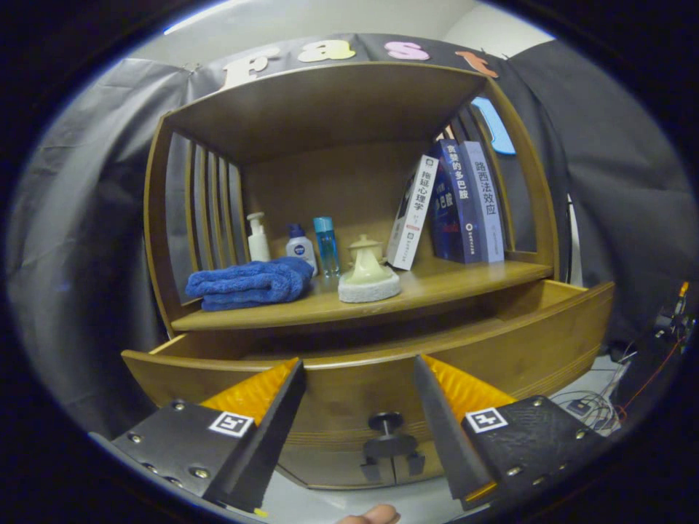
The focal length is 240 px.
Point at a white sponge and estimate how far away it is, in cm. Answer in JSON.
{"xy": [373, 292], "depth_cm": 26.2}
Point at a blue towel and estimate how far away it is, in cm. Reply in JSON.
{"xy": [253, 284], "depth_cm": 28.9}
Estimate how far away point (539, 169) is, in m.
0.234
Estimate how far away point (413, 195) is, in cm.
40.8
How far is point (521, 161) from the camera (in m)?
0.260
